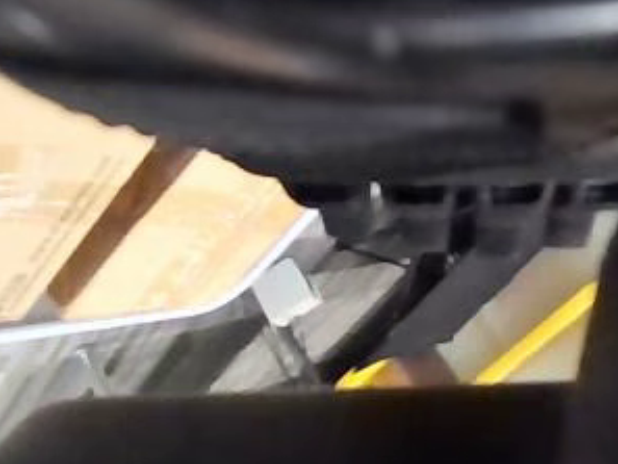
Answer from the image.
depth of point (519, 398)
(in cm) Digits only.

10.3

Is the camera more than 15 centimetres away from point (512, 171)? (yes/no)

no

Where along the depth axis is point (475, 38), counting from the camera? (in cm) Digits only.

4.7

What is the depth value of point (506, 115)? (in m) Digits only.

0.053

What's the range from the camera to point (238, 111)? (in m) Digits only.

0.059

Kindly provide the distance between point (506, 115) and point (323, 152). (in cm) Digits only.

2.0

